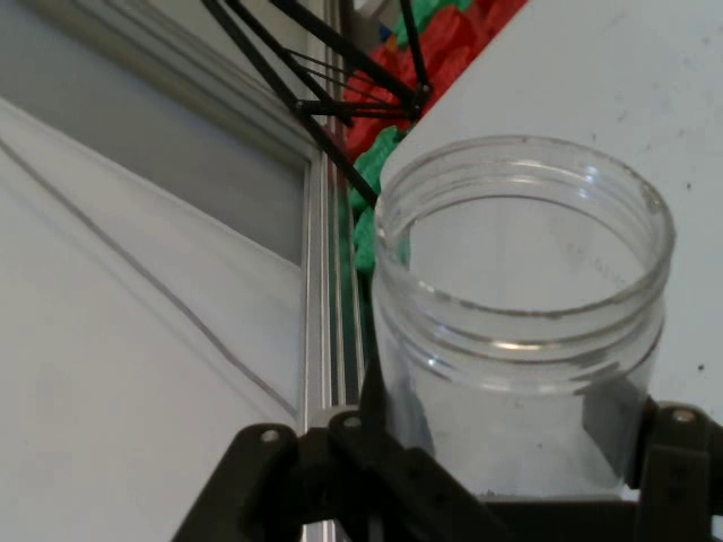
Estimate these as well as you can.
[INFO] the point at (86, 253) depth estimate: 72.2 cm.
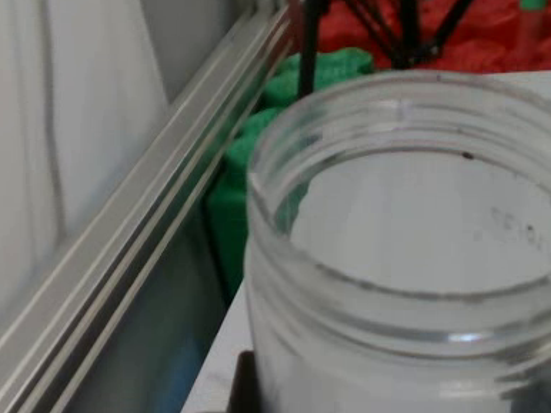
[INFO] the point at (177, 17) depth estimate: 98.5 cm.
